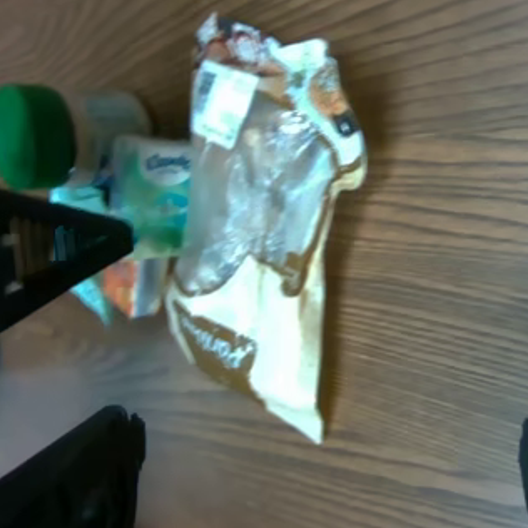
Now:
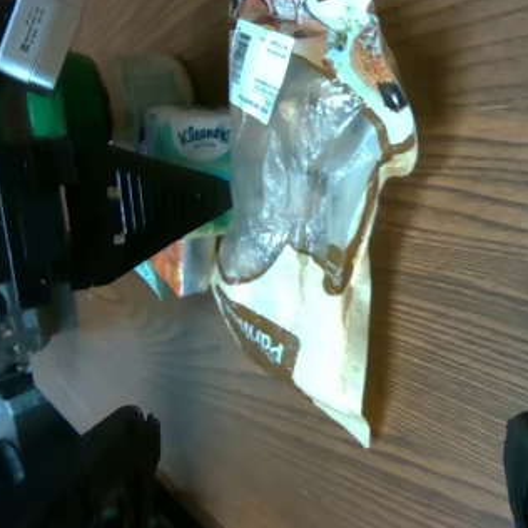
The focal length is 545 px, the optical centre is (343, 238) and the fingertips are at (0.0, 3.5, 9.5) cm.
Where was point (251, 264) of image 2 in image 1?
[212, 276]
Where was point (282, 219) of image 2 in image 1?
[244, 232]
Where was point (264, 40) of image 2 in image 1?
[229, 78]
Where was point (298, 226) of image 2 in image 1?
[258, 238]
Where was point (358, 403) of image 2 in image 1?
[312, 397]
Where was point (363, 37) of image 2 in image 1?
[319, 77]
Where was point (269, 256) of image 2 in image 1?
[230, 267]
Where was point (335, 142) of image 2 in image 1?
[293, 164]
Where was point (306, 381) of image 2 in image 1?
[262, 383]
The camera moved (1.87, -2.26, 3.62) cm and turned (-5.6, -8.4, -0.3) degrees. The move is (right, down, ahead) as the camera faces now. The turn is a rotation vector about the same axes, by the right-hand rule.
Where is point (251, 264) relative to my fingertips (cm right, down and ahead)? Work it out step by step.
In image 1: (212, 276)
Lens distortion: small
With the camera's turn undone = (212, 276) rotated by (5.6, 8.4, 0.3) degrees = (294, 222)
Shift in x = 294 - 251 = 43 px
Pixels from centre = 294 - 343 = -49 px
Depth = (focal length × move right - pixels from centre × move ahead) / shift = (545 × 1.87 - (-49) × 3.62) / 43 = (1019.15 - (-177.38)) / 43 = 1196.53 / 43 = 27.8 cm
Right of the camera = (x - centre x) × depth / focal length = (251 - 343) × 27.8 / 545 = -4.7 cm
Down from the camera = (y - centre y) × depth / focal length = (264 - 238) × 27.8 / 545 = 1.3 cm
From the fingertips = (right, down, depth) - fingertips = (-4.7, 1.3, 27.8) - (0.0, 3.5, 9.5) = (-4.7, -2.2, 18.3) cm
Would the fingertips close on that exact spot? no
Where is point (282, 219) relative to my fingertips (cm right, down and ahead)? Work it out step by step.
In image 1: (244, 232)
Lens distortion: small
With the camera's turn undone = (244, 232) rotated by (5.6, 8.4, 0.3) degrees = (325, 179)
Shift in x = 325 - 282 = 43 px
Pixels from centre = 325 - 343 = -18 px
Depth = (focal length × move right - pixels from centre × move ahead) / shift = (545 × 1.87 - (-18) × 3.62) / 43 = (1019.15 - (-65.16)) / 43 = 1084.31 / 43 = 25.2 cm
Right of the camera = (x - centre x) × depth / focal length = (282 - 343) × 25.2 / 545 = -2.8 cm
Down from the camera = (y - centre y) × depth / focal length = (219 - 238) × 25.2 / 545 = -0.9 cm
From the fingertips = (right, down, depth) - fingertips = (-2.8, -0.9, 25.2) - (0.0, 3.5, 9.5) = (-2.8, -4.4, 15.7) cm
Would the fingertips close on that exact spot? no
